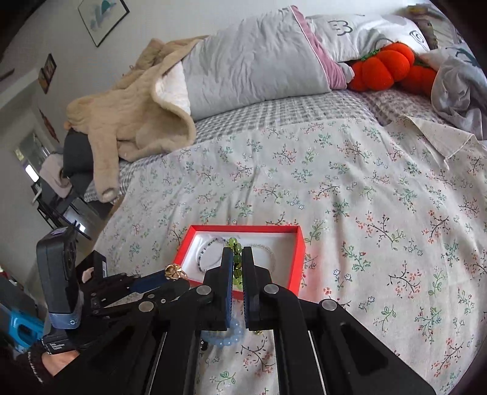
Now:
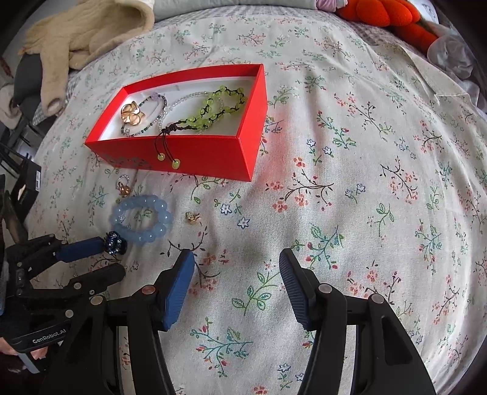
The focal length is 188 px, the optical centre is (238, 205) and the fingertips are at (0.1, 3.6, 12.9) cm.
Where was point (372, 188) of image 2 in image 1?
[380, 296]
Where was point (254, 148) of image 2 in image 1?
[298, 284]
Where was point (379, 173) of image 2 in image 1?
[386, 283]
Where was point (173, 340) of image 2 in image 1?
out of view
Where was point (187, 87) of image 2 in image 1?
[245, 236]
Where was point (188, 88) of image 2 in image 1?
[246, 238]
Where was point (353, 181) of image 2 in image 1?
[366, 296]
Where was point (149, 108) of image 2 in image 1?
[217, 250]
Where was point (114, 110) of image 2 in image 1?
[188, 245]
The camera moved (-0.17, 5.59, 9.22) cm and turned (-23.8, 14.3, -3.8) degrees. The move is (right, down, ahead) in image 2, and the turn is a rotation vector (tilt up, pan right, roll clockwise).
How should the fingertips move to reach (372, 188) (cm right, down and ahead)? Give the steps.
In image 1: (380, 296)
Lens distortion: too large to triangulate
Depth ~ 13.7 cm
Right of the camera ~ 12.1 cm
Down from the camera ~ -1.5 cm
From the fingertips = (right, down, depth) - fingertips = (12.1, -1.5, 13.7) - (0.1, 3.6, 12.9) = (12.0, -5.1, 0.8) cm
Between the fingers? no
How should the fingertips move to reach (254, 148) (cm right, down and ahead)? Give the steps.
In image 1: (298, 284)
Lens distortion: too large to triangulate
Depth ~ 14.4 cm
Right of the camera ~ 1.3 cm
Down from the camera ~ -4.5 cm
From the fingertips = (right, down, depth) - fingertips = (1.3, -4.5, 14.4) - (0.1, 3.6, 12.9) = (1.2, -8.1, 1.5) cm
Between the fingers? no
